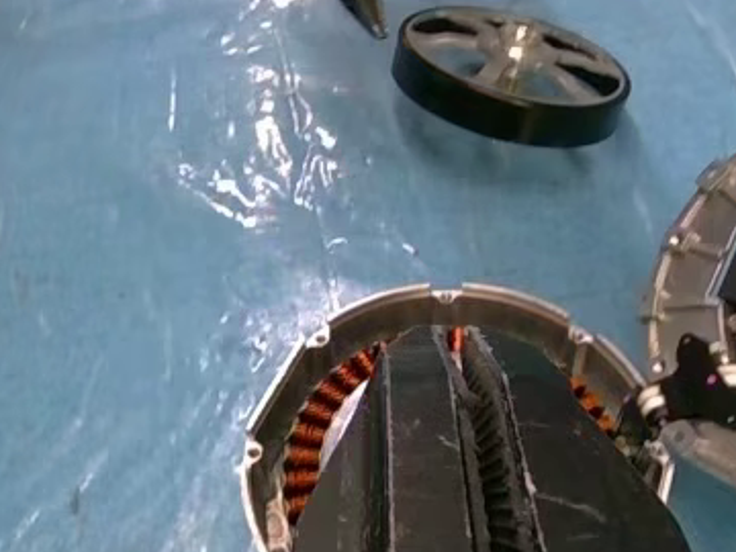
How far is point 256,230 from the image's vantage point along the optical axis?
26.7 cm

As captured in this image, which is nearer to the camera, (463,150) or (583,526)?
(583,526)

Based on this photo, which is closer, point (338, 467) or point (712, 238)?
point (338, 467)

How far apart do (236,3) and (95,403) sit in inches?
8.19

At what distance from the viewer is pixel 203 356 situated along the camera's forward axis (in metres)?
0.234

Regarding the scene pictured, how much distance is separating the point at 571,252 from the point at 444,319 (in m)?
0.073

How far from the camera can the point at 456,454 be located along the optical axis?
0.229 ft

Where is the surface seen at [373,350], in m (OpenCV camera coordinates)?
(0.001, 0.018, 0.197)

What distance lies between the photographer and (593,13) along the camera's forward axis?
1.128ft

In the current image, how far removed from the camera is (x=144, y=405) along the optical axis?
0.736 feet

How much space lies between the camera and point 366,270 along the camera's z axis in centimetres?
25.3

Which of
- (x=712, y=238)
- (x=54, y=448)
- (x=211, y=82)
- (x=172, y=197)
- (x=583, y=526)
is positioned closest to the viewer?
(x=583, y=526)

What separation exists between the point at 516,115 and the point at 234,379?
11.9 centimetres

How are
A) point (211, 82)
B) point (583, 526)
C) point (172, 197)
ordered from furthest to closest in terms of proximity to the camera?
point (211, 82)
point (172, 197)
point (583, 526)

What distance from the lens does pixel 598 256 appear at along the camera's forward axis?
0.831 ft

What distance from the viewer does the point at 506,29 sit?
288 millimetres

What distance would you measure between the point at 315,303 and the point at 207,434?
0.171 feet

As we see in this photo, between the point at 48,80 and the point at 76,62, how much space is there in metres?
0.015

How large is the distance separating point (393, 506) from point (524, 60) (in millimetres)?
238

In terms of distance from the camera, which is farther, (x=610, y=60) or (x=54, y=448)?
(x=610, y=60)

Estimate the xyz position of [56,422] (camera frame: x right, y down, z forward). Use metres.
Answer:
(-0.086, 0.041, 0.222)

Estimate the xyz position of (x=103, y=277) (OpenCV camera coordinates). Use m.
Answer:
(-0.084, 0.000, 0.256)

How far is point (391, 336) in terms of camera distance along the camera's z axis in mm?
200
